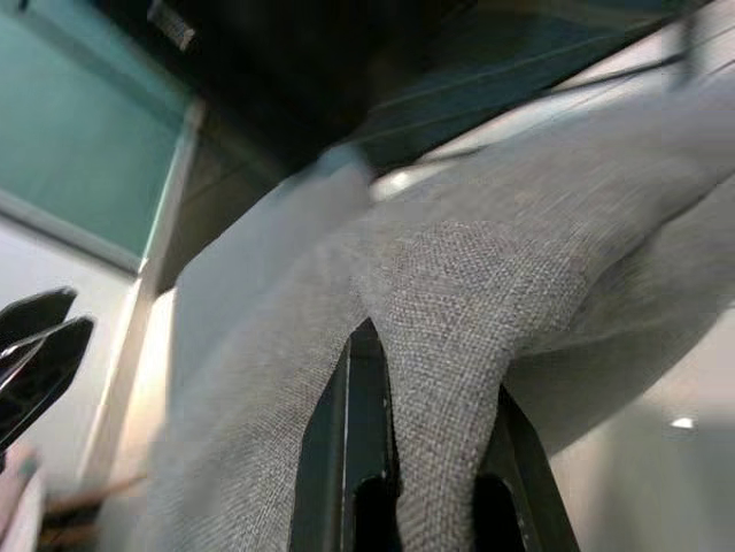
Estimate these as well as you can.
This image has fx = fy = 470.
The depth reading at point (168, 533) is 11.2 cm.
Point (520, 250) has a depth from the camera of 8.4 cm.
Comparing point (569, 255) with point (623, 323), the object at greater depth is point (623, 323).
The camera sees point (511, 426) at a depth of 7.0 cm.
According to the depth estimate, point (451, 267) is 8.6 cm from the camera.
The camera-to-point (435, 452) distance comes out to 6.4 cm.
